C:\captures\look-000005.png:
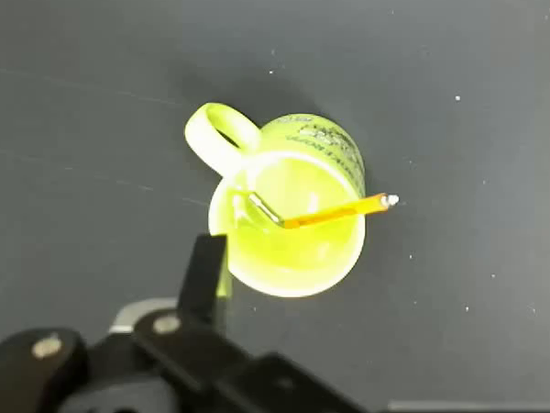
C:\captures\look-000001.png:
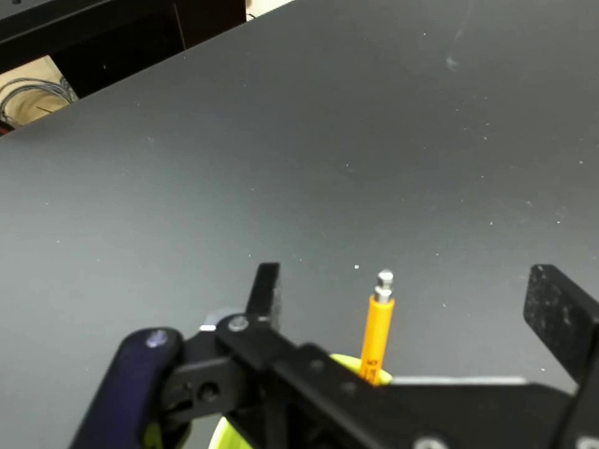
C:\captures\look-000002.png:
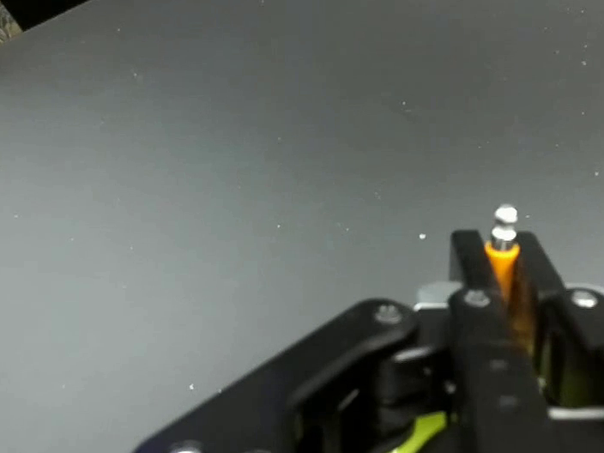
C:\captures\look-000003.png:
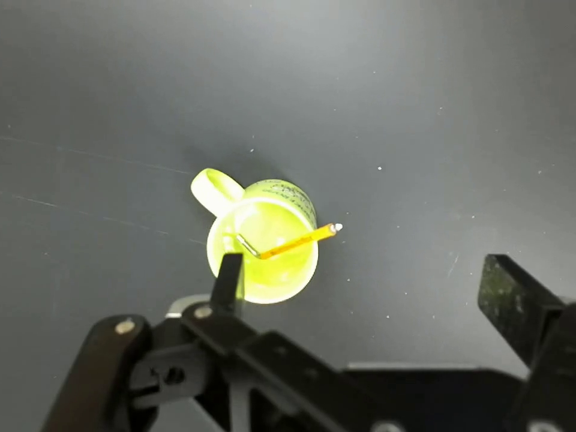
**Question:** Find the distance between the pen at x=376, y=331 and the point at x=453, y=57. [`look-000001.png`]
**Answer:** approximately 0.290 m

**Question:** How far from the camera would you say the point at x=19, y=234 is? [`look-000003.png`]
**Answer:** approximately 0.450 m

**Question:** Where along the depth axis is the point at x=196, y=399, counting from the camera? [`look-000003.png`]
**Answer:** approximately 0.115 m

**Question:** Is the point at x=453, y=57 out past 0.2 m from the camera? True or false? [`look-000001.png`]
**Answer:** true

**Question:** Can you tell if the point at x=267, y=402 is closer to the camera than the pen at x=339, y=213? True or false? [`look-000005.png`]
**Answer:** true

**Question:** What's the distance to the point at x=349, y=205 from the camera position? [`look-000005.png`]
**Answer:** approximately 0.353 m

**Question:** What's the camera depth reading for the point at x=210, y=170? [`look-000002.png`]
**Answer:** approximately 0.309 m

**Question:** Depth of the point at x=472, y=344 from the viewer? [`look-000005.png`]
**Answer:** approximately 0.487 m

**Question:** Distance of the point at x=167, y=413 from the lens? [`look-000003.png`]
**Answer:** approximately 0.492 m

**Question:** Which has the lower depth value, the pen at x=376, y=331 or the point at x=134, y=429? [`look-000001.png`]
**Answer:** the point at x=134, y=429

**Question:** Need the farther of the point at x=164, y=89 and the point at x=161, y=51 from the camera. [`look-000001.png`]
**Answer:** the point at x=161, y=51

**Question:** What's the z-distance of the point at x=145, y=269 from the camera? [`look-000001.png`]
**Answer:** approximately 0.282 m

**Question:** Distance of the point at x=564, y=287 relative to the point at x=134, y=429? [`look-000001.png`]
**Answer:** approximately 0.122 m

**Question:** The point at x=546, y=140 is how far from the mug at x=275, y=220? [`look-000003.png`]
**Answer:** approximately 0.255 m

